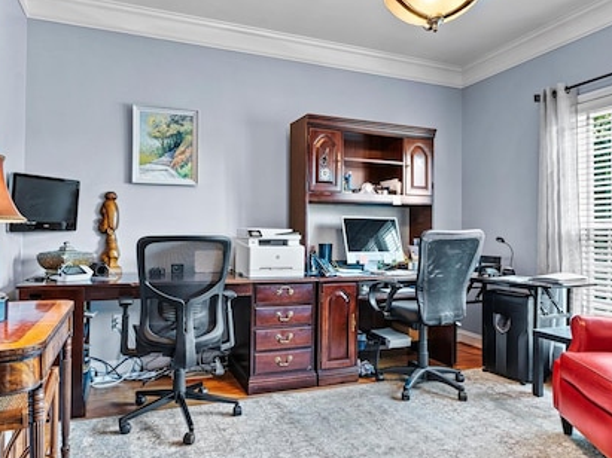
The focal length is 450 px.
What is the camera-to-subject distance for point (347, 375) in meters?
3.23

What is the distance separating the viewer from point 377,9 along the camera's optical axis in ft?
10.9

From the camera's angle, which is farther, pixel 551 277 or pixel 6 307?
pixel 551 277

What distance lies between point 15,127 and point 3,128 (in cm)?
31

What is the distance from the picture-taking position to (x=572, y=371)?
220 centimetres

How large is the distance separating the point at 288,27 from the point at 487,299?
265 cm

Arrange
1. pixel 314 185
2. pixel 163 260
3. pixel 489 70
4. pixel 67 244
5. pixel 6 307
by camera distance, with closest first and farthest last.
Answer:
pixel 6 307, pixel 163 260, pixel 67 244, pixel 314 185, pixel 489 70

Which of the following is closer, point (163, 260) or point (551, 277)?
point (163, 260)

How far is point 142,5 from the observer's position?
3231mm

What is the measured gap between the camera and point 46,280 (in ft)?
8.74

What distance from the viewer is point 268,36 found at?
145 inches

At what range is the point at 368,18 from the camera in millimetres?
3455

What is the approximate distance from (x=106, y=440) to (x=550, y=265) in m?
3.19

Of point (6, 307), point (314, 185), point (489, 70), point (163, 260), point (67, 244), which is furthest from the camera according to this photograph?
point (489, 70)

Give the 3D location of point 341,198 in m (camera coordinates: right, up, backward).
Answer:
(0.28, 0.24, -3.60)

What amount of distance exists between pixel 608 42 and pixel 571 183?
3.32 ft

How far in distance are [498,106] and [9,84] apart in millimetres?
3829

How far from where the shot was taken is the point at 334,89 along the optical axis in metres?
4.01

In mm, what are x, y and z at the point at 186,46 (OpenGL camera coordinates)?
(-928, 1418, -3475)

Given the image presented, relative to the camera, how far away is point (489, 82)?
14.0 ft

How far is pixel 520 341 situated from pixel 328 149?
1.96 metres

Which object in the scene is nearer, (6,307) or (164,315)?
(6,307)

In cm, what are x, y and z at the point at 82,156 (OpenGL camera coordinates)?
(-160, 52, -319)
